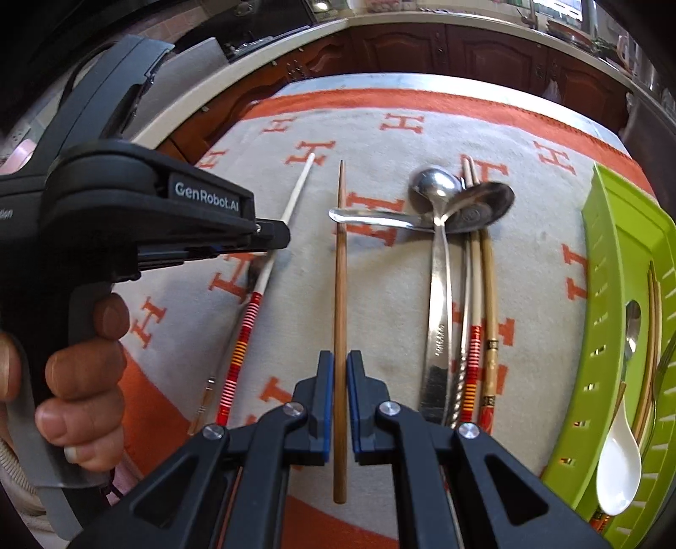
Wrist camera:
- Estimate the camera's range to the spot at pixel (159, 426).
- 0.149 m or so.
- How much distance separates the camera from the spot at pixel (435, 106)?
- Somewhere near 0.243 m.
- Verify: the spot at pixel (444, 382) has smaller depth from the camera than the spot at pixel (215, 199).
- No.
- How far off is the spot at pixel (435, 106) from the spot at pixel (215, 199)?
- That's roughly 0.301 m.
- how far away is the spot at pixel (170, 302) from the camera in this shot
- Depth: 0.200 m.
- Find the distance between the spot at pixel (170, 302) and the spot at pixel (159, 426).
- Estimated: 0.111 m.
- please estimate depth for the spot at pixel (432, 119)
- It's 0.229 m away.
- Estimate how far from the lens the spot at pixel (558, 299) is.
- Close to 0.122 m.
